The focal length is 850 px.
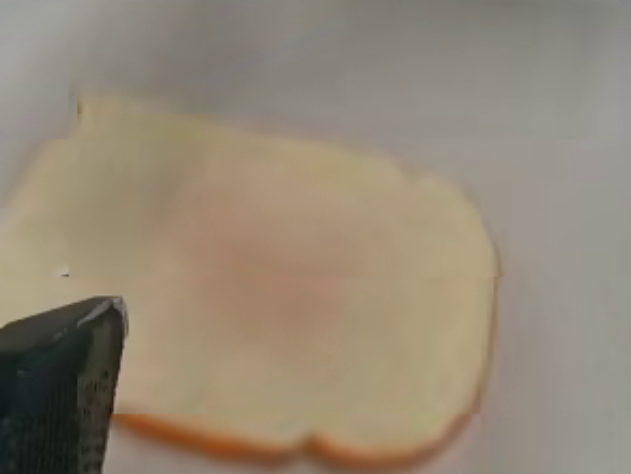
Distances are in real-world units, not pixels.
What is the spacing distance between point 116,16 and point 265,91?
0.229ft

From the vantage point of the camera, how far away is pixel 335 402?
188mm

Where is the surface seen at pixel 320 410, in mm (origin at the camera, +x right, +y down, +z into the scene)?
(1, 39, 186)

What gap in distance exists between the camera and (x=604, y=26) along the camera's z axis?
1.069 feet

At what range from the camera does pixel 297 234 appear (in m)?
0.225

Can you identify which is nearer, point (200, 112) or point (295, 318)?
point (295, 318)

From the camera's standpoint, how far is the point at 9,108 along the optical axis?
0.876ft

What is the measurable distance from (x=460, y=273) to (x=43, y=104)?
0.143m

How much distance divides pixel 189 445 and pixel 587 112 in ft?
0.588

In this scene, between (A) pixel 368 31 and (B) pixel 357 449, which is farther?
(A) pixel 368 31

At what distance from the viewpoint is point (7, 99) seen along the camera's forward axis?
270mm

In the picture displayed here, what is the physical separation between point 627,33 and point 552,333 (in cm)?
16.3

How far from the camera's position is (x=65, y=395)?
3.20 inches

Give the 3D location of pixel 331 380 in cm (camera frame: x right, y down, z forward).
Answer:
(0.4, 3.3, 19.2)

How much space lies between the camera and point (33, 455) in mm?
71

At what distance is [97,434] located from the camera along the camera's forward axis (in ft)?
0.304

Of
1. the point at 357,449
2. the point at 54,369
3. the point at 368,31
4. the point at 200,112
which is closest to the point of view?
the point at 54,369

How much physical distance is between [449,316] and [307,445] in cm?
5.0

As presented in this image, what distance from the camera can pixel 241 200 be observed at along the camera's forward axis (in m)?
0.235

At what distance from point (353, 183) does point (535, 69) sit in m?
0.102

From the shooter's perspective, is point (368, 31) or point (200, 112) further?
point (368, 31)

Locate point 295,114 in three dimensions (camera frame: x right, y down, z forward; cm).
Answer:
(-0.6, -3.9, 27.3)

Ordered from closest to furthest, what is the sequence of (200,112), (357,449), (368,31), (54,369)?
(54,369) < (357,449) < (200,112) < (368,31)
